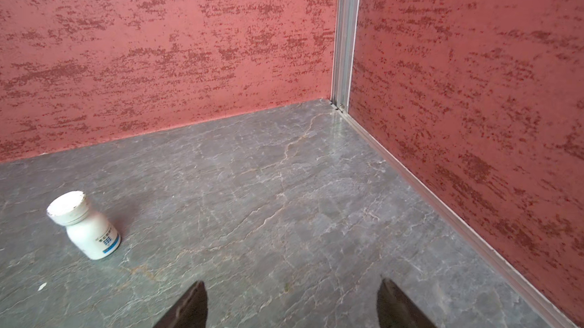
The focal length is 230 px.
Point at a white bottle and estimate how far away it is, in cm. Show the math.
Location: (92, 232)
Edge pixels: (59, 197), (111, 253)
Span in the image = sqrt((111 - 59)^2 + (253 - 197)^2) = 76 px
True span ≈ 7.7 cm
Depth = focal length * true span / span in the image = 230 * 7.7 / 76 = 23.3 cm
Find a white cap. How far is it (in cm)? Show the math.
Location: (67, 209)
Edge pixels: (61, 195), (75, 223)
Span in the image = sqrt((75 - 61)^2 + (223 - 195)^2) = 31 px
True span ≈ 3.2 cm
Depth = focal length * true span / span in the image = 230 * 3.2 / 31 = 23.7 cm
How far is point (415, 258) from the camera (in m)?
0.246
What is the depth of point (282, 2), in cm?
43.6
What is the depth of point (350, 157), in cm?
37.5
